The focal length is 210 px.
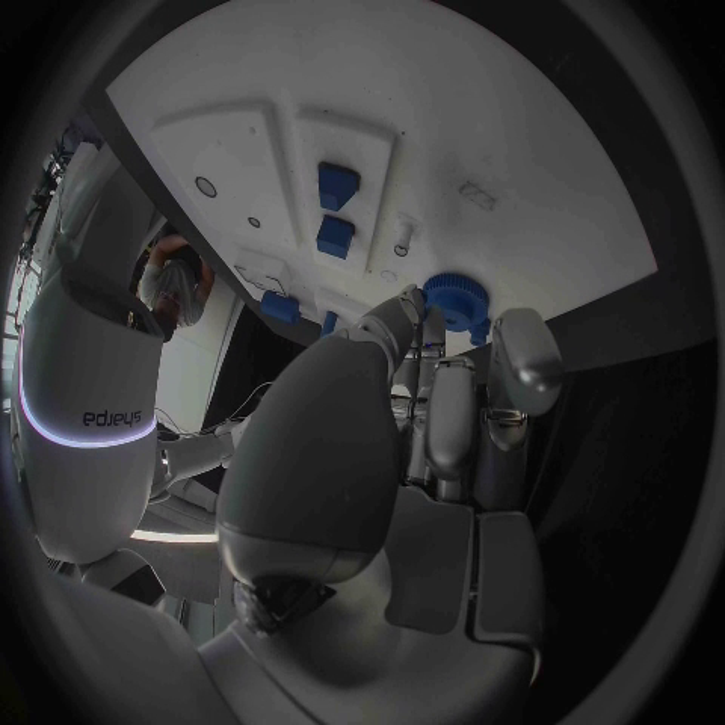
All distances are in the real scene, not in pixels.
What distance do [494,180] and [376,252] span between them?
0.339 ft

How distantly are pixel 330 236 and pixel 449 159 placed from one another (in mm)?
83

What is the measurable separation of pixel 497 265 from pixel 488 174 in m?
0.06

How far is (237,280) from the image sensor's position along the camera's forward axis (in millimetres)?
345

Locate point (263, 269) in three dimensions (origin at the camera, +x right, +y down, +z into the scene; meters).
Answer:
(-0.121, -0.090, 0.215)

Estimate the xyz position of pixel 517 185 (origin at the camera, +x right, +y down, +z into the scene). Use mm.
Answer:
(76, -72, 70)

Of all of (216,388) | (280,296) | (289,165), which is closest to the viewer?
(289,165)

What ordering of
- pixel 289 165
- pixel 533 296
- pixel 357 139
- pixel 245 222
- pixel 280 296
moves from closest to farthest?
1. pixel 357 139
2. pixel 289 165
3. pixel 533 296
4. pixel 245 222
5. pixel 280 296

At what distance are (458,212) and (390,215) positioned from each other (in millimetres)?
45

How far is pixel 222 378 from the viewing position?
1330 millimetres

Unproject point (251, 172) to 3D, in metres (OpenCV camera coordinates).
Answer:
(-0.077, -0.103, 0.102)

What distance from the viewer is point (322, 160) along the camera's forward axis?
8.9cm

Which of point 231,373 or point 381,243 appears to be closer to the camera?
point 381,243

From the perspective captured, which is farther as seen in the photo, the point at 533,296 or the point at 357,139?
the point at 533,296

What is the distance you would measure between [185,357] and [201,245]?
1.54 m

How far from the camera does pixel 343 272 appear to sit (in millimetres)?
205

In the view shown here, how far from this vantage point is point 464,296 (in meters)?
0.15

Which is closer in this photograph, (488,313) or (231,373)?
(488,313)

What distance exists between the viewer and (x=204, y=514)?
1795 millimetres

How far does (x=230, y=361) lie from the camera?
1.37m

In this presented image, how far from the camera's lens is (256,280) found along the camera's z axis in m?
0.24

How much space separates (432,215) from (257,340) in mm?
1622

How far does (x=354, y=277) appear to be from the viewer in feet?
0.68
